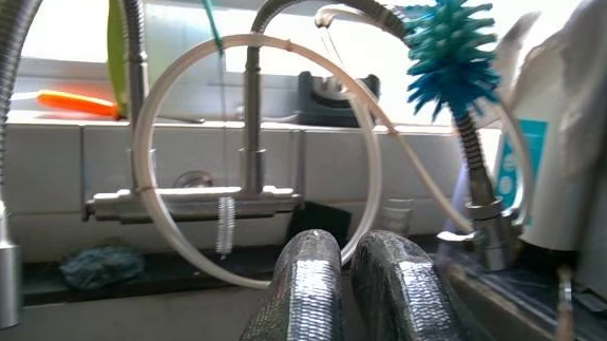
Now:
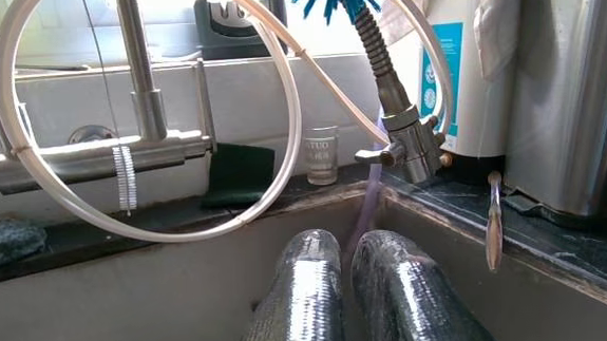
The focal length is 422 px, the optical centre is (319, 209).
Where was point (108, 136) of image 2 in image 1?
[209, 183]
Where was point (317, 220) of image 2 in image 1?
hidden
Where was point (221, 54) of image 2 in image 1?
[315, 120]
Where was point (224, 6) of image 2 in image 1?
[324, 80]
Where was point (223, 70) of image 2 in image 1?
[317, 136]
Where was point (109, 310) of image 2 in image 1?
[184, 340]
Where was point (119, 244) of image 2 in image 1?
[204, 281]
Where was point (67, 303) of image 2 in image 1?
[150, 328]
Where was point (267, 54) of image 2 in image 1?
[357, 125]
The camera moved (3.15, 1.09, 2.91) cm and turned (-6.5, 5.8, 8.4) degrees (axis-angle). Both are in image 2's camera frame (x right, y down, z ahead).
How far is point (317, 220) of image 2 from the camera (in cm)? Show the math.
Same point in image 1: hidden, so can't triangulate
Depth ≈ 43.0 cm
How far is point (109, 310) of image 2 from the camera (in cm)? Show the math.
Same point in image 1: (184, 340)
Lens distortion: small
With the camera's turn undone = (184, 340) rotated by (6.5, -5.8, -8.4) degrees = (158, 314)
Disparity in x = 158 − 109 = 49 px
Pixels from centre = 158 − 319 = -161 px
Depth = (focal length × move right − pixels from centre × move ahead) ÷ disparity = (422 × 3.15 − (-161) × 2.91) ÷ 49 = (1329.3 − (-468.51)) ÷ 49 = 1797.81 ÷ 49 = 36.7 cm
